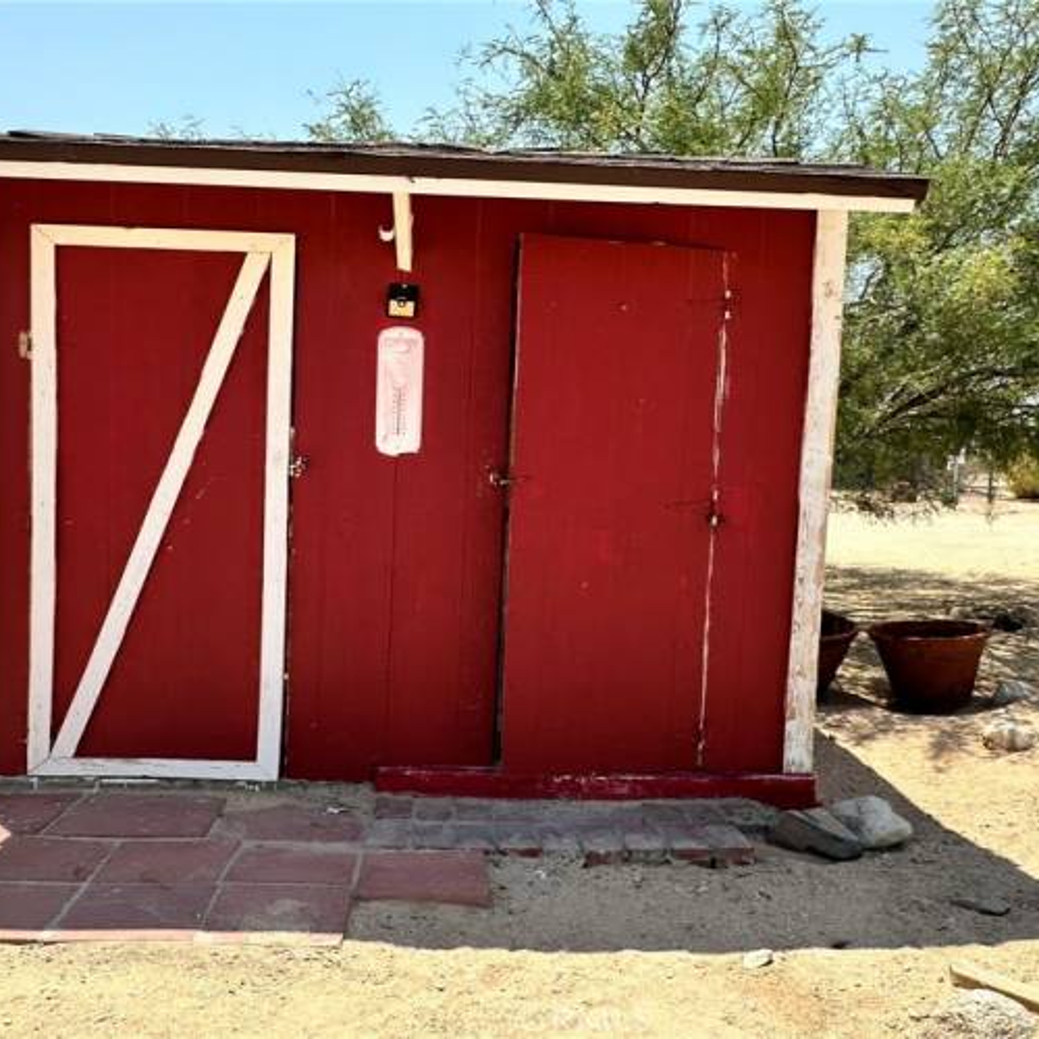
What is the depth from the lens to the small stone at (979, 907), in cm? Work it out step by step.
Opposite edges: (948, 901), (1010, 910)
Physical size across the view: about 22.7 cm
Size in pixels = sqrt((1010 - 948)^2 + (910 - 901)^2) = 63 px
Focal length: about 1090 px
Depth = focal length * physical size / size in pixels = 1090 * 22.7 / 63 = 392.7 cm
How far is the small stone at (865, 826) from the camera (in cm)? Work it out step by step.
Opposite edges: (827, 805), (913, 834)
Physical size across the view: about 38.4 cm
Size in pixels = sqrt((913 - 827)^2 + (834 - 805)^2) = 91 px
Depth = focal length * physical size / size in pixels = 1090 * 38.4 / 91 = 460.0 cm
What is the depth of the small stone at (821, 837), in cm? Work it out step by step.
Opposite edges: (767, 824), (865, 850)
Physical size across the view: about 41.0 cm
Size in pixels = sqrt((865 - 767)^2 + (850 - 824)^2) = 101 px
Depth = focal length * physical size / size in pixels = 1090 * 41.0 / 101 = 442.5 cm
